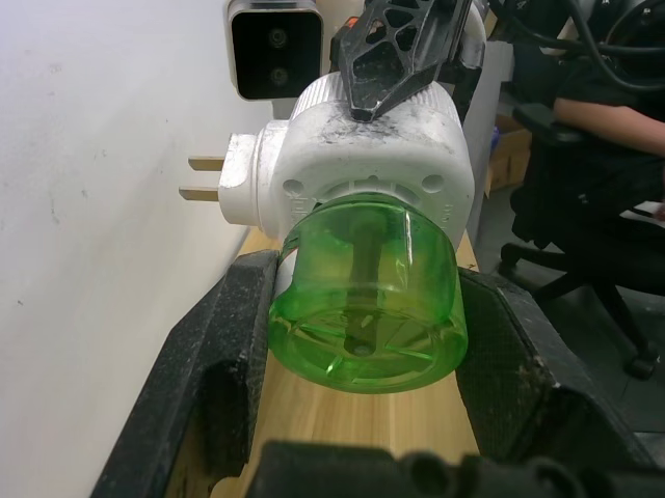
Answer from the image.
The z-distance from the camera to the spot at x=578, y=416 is 5.9 cm.
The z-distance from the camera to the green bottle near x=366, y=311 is 7.3 cm.
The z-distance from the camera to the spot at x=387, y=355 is 8.1 cm.
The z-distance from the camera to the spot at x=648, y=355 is 99.1 cm.
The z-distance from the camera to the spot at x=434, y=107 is 10.4 cm.
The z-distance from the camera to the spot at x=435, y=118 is 10.1 cm.
